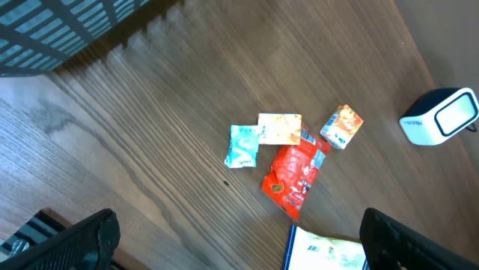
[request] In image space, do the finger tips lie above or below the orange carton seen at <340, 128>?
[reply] below
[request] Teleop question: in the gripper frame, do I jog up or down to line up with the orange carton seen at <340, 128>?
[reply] down
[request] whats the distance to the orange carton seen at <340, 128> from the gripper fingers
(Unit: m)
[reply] around 0.421 m
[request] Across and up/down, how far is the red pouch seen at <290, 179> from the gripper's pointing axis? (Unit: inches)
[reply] 3.5 in right, 7.4 in down
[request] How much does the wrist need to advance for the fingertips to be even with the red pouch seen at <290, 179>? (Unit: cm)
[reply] around 28.2 cm
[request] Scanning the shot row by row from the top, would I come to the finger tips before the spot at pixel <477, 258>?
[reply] yes
